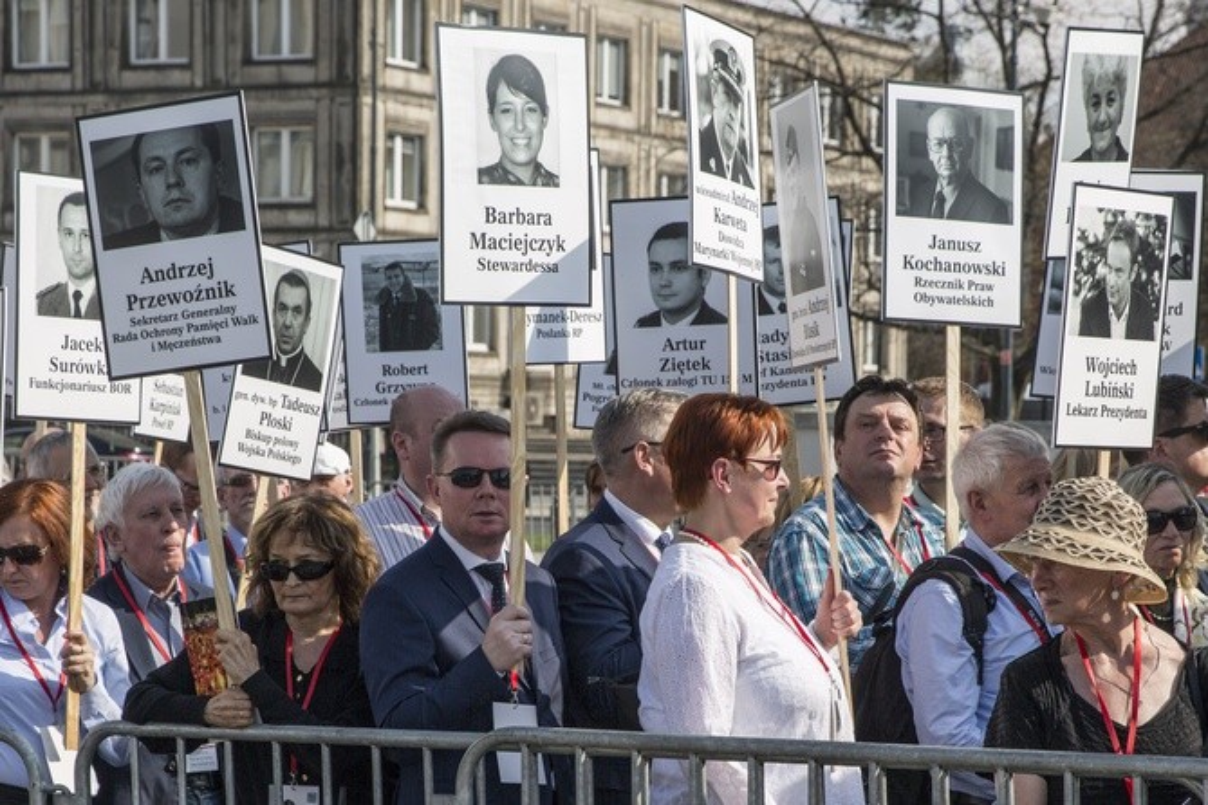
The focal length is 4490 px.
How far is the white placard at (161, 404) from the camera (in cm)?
2191.7
